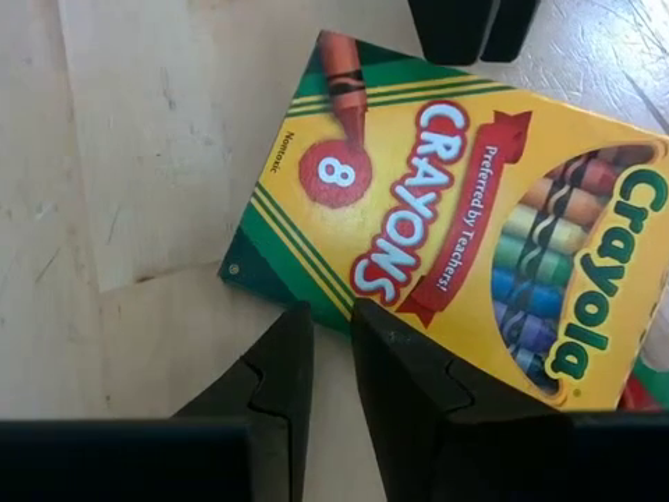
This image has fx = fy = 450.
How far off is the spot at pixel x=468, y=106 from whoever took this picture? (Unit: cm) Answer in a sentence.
The depth is 11.9 cm.
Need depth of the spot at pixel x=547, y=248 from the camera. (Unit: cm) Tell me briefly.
Somewhere near 11.0 cm.
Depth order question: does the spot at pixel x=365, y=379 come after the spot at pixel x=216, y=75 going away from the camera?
no
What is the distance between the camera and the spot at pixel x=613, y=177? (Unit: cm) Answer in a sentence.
It's roughly 11.3 cm from the lens.
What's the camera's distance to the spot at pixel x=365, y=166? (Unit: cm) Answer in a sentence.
The depth is 11.5 cm.
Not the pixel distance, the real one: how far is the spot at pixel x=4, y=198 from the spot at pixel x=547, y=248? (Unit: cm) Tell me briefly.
~14.2 cm
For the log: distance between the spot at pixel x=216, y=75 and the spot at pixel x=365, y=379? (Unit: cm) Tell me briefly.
~9.9 cm
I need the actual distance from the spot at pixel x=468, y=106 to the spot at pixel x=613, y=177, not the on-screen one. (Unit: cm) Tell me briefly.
~3.8 cm
